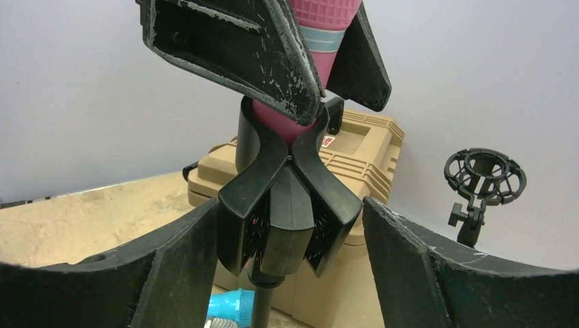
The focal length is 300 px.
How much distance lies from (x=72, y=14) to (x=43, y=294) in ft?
2.41

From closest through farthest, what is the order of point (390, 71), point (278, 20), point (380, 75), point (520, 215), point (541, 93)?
point (278, 20) → point (380, 75) → point (541, 93) → point (520, 215) → point (390, 71)

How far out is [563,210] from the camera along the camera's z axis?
19.24 inches

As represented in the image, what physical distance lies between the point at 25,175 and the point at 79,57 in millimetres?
278

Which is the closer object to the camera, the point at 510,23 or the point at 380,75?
the point at 380,75

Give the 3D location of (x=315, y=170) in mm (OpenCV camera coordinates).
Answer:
(8, 1, 116)

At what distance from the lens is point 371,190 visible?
13.57 inches

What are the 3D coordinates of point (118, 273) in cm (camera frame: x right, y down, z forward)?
(-3.7, 2.2, 6.2)

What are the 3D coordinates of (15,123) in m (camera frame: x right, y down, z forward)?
(-0.556, -0.089, 0.583)

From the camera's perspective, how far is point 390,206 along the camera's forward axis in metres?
0.75

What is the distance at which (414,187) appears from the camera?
68.8 cm

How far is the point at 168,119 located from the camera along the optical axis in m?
0.77

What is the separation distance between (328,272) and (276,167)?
267mm

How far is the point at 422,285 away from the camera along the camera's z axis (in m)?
0.08

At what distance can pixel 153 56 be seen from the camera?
69.0 cm

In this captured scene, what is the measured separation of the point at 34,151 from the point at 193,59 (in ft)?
2.33

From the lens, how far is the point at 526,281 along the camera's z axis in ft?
0.16

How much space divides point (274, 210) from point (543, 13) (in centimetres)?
58.8

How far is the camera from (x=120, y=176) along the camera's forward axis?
2.453 ft

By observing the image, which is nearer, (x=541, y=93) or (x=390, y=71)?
(x=541, y=93)

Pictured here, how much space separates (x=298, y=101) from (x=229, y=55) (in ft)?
0.12

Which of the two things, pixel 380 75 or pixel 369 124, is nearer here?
pixel 380 75

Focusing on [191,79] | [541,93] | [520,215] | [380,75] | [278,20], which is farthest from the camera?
[191,79]
